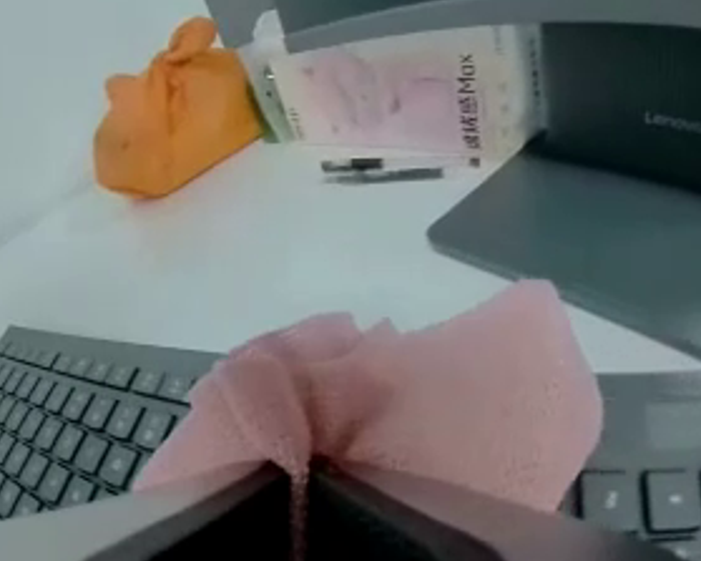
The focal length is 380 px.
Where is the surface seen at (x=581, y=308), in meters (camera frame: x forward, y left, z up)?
(0.167, -0.107, -0.013)

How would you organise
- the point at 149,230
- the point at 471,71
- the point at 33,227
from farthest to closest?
1. the point at 33,227
2. the point at 149,230
3. the point at 471,71

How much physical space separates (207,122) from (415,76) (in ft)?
0.94

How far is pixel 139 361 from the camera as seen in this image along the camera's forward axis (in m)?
0.17

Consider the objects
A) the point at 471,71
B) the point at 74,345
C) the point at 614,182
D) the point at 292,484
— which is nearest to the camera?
the point at 292,484

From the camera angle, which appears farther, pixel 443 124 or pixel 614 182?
pixel 443 124

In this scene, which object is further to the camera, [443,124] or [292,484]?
[443,124]

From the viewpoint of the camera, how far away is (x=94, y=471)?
5.07 inches

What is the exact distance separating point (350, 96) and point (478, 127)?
0.13m

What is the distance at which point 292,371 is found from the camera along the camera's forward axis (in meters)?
0.11

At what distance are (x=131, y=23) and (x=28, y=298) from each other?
0.63m

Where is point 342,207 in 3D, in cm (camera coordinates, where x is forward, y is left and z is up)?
(29.5, 0.5, 5.7)

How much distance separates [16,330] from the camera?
22.5 centimetres

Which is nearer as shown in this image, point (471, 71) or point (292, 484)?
point (292, 484)

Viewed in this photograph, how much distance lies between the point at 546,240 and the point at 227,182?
33.6cm

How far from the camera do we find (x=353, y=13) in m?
0.22

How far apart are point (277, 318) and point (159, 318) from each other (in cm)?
9.2

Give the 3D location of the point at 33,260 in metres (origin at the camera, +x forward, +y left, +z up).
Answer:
(0.406, 0.421, 0.026)

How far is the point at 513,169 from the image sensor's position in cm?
26.0

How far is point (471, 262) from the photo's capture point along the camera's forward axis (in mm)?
208

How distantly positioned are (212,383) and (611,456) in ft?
0.39

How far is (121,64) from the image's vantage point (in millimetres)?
621

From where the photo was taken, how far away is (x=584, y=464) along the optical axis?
110mm
